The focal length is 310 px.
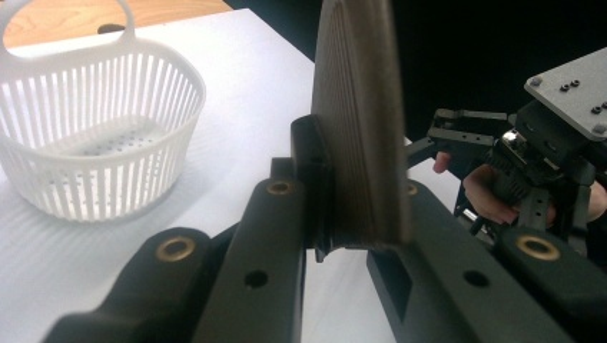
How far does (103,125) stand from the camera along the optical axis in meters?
0.28

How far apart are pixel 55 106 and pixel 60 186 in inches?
2.92

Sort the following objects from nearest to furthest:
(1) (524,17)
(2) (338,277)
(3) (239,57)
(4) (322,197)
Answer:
(4) (322,197)
(2) (338,277)
(3) (239,57)
(1) (524,17)

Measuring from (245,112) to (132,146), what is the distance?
0.482ft

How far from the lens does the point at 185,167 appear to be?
309mm

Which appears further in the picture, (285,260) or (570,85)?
(570,85)

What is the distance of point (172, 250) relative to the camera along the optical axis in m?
0.06

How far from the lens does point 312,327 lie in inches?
10.63

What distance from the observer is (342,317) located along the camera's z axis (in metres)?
0.29

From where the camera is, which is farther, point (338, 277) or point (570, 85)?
point (338, 277)

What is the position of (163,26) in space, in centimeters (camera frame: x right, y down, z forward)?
(-19.5, -20.3, 43.1)

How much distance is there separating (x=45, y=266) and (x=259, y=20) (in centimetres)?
49.9

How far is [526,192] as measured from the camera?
222 millimetres

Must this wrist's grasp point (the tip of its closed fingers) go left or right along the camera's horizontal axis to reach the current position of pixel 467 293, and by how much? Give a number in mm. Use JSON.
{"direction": "right", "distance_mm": 23}

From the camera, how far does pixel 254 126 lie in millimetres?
389

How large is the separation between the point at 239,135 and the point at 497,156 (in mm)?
262

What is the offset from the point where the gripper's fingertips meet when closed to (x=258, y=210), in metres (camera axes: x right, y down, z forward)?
(-0.015, 0.014, -0.033)

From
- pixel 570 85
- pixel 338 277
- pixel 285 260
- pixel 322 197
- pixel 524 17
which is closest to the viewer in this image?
pixel 285 260

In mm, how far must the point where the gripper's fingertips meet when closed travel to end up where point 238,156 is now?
254

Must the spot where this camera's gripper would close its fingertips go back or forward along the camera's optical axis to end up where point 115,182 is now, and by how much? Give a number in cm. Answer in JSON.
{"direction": "forward", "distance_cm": 9.3}

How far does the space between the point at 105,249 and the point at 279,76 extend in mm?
344

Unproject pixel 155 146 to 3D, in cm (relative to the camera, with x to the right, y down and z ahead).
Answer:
(-9.4, -1.6, 19.6)

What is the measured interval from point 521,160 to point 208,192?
0.873 feet

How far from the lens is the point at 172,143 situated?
216mm

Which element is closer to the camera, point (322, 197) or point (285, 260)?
point (285, 260)

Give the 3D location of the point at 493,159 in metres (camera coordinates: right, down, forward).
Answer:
(0.147, -0.010, 0.239)

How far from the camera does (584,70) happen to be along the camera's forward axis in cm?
19.7
